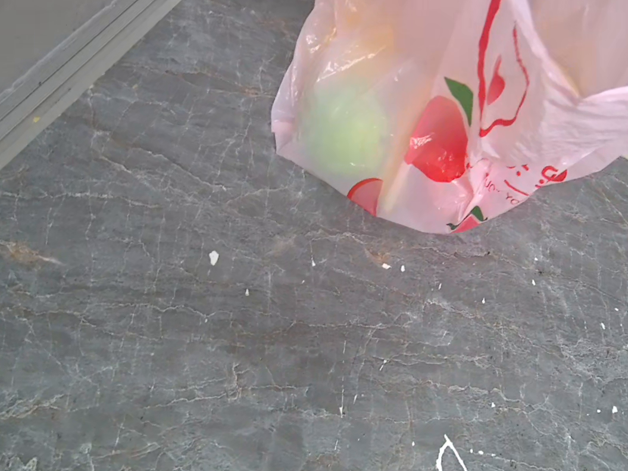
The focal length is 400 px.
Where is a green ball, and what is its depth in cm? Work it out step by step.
Pixel: (344, 130)
Edge pixels: (299, 131), (389, 131)
Apparent size = 389 - 299 = 90 px
True size ~ 6.8 cm
Depth = focal length * true size / apparent size = 400 * 6.8 / 90 = 30.2 cm
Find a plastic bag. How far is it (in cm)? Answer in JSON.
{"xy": [487, 110], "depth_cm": 18.5}
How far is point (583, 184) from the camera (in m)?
0.42
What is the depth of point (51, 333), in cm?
23.9
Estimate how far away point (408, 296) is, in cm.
31.5
